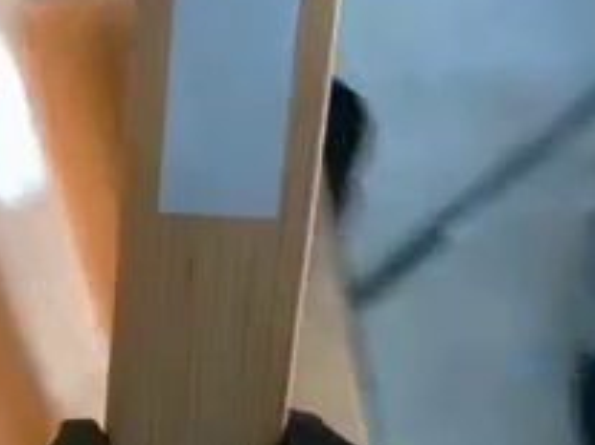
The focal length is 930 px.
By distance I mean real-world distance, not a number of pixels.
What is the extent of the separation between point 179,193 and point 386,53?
2.062m

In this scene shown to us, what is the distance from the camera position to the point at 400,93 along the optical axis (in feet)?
7.113

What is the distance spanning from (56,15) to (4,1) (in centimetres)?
1.6

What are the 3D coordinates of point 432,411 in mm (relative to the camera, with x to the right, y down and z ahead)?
(321, 473, 2394)

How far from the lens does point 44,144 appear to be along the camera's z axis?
254 millimetres

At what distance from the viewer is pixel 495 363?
269.3 centimetres

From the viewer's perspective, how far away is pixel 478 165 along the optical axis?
8.301ft

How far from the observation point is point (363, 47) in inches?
80.11

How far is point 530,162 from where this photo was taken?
2.817 meters

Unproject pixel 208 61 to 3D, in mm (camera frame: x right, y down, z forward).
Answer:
(-9, -15, 90)

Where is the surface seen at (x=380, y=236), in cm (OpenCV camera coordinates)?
(17.0, 3.4, 212.9)

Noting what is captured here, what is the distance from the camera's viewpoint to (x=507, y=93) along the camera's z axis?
2.660 metres

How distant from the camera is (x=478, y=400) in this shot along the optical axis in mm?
2615

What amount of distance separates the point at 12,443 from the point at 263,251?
7.30 inches

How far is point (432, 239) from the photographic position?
7.666 ft

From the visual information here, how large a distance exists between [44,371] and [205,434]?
0.176 m

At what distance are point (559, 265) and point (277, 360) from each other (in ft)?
9.965
